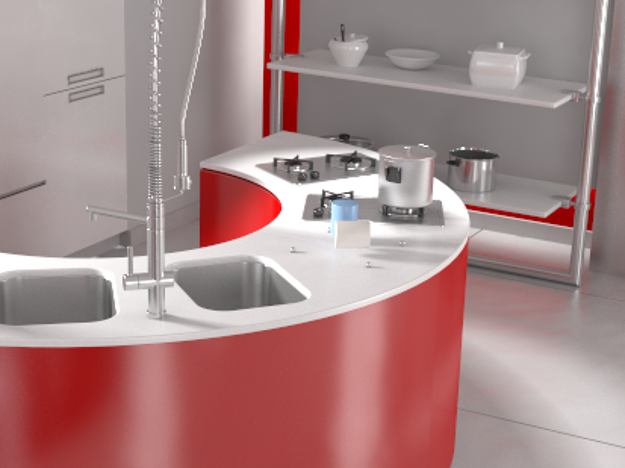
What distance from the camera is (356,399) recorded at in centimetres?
366

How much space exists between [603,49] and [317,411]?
10.0ft

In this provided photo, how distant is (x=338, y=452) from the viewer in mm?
3668

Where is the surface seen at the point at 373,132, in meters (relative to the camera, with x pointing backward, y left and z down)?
(-7.05, -0.32, -0.53)

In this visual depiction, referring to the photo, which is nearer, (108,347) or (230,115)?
(108,347)

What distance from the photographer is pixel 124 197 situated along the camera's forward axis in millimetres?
6638

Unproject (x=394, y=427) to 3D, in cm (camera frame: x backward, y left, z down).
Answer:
(-383, -23, 55)

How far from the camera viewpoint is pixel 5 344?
3270 millimetres

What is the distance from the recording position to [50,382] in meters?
3.30

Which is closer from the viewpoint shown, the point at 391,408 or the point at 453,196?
the point at 391,408

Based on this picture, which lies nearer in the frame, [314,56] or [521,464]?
[521,464]

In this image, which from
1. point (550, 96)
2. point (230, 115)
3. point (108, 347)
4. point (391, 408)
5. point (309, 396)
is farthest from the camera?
point (230, 115)

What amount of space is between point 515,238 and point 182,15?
207 centimetres

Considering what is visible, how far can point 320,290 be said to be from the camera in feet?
12.0

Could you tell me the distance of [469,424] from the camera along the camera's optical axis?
4.89m

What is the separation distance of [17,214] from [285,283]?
248 cm

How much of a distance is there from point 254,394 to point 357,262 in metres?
0.60

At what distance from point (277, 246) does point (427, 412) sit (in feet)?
2.19

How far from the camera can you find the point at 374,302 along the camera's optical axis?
11.9ft

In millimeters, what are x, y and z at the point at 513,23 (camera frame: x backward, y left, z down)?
(-6526, -985, -1029)

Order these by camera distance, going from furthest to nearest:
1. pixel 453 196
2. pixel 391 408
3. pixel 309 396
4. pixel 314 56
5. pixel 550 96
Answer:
pixel 314 56, pixel 550 96, pixel 453 196, pixel 391 408, pixel 309 396

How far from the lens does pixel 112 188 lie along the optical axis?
6.54m

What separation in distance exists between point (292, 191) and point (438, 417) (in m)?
0.97
